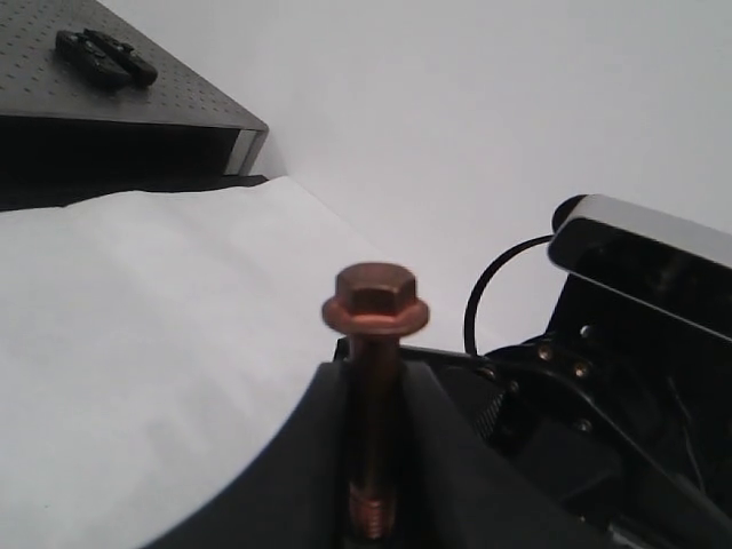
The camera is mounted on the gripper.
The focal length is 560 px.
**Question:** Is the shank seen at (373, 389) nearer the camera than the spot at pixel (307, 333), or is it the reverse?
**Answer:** The shank seen at (373, 389)

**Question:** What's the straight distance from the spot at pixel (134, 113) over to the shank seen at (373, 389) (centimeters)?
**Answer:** 59.7 cm

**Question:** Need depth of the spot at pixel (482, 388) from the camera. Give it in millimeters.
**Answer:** 176 mm

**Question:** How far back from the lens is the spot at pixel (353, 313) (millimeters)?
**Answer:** 98 mm

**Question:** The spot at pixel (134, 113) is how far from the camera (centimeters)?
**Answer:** 61.5 cm

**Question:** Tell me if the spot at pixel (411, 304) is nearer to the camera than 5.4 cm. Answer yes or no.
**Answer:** No

